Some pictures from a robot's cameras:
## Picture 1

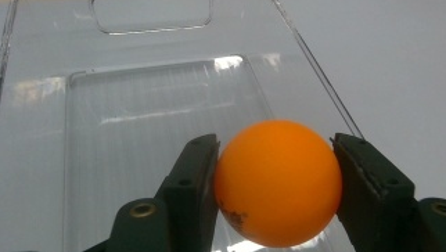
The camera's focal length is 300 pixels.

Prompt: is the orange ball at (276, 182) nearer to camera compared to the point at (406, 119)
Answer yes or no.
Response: yes

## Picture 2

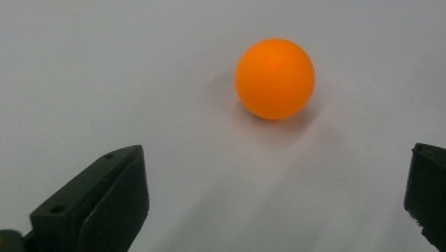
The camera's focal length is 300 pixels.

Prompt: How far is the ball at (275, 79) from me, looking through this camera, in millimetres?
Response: 135 millimeters

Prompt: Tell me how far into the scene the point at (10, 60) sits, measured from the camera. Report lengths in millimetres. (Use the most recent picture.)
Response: 186 millimeters

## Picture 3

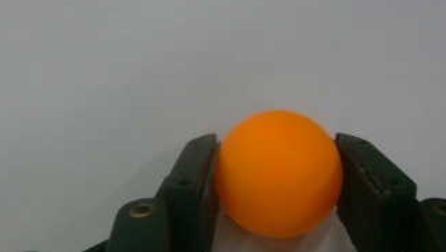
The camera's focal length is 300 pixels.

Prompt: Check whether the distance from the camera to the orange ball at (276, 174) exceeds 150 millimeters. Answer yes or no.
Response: no

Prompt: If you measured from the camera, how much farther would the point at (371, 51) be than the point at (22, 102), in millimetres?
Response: 31 millimeters

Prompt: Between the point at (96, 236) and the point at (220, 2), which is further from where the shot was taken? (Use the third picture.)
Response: the point at (220, 2)

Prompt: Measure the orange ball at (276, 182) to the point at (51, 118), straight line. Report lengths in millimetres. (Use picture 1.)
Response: 210 millimeters

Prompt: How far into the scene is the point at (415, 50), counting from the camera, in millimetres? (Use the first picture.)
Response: 311 millimeters

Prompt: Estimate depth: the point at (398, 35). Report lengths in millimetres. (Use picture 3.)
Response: 174 millimeters

